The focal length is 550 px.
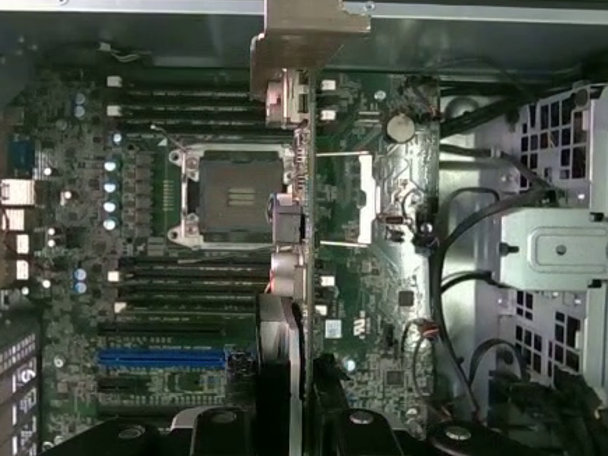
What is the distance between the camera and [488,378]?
16.23 inches

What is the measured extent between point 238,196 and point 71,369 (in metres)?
0.174

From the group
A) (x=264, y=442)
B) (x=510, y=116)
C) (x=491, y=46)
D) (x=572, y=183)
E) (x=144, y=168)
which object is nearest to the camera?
(x=264, y=442)

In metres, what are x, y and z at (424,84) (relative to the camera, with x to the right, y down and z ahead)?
(0.086, -0.103, 0.399)

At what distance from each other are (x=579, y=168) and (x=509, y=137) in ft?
0.293

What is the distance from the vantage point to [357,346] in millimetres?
407

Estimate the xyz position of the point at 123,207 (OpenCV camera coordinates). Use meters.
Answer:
(-0.129, -0.014, 0.383)

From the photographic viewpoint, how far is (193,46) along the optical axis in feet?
1.096

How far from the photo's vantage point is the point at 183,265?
1.278 ft

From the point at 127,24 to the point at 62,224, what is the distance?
174 mm

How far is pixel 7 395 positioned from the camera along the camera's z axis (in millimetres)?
332

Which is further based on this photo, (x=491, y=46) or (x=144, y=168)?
(x=144, y=168)

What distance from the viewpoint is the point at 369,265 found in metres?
0.404

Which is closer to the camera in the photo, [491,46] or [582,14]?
[582,14]

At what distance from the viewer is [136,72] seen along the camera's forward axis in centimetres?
37.4

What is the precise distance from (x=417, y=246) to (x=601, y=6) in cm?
19.6

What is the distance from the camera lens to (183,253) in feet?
1.277
